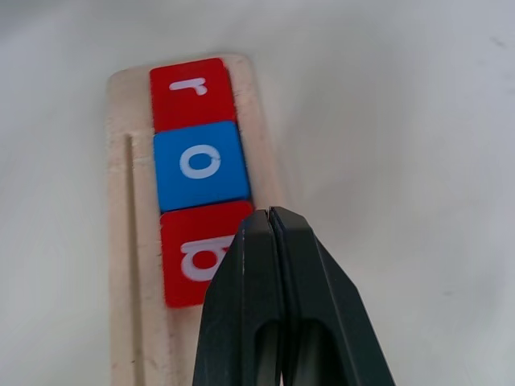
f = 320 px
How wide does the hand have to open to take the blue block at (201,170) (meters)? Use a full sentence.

The width across the blue block at (201,170) works out to 0.031 m.

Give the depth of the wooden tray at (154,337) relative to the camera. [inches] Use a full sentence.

In camera coordinates, the wooden tray at (154,337) has a depth of 3.9 in.

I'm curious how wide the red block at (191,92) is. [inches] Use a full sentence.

The estimated width of the red block at (191,92) is 1.3 in.

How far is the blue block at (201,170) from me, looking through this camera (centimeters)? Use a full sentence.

The depth of the blue block at (201,170) is 11.2 cm.

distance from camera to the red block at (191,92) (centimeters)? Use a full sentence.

The estimated depth of the red block at (191,92) from the camera is 12.6 cm.

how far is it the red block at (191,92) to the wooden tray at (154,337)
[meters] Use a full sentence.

A straight line from the red block at (191,92) to the wooden tray at (154,337) would be 0.090 m long.

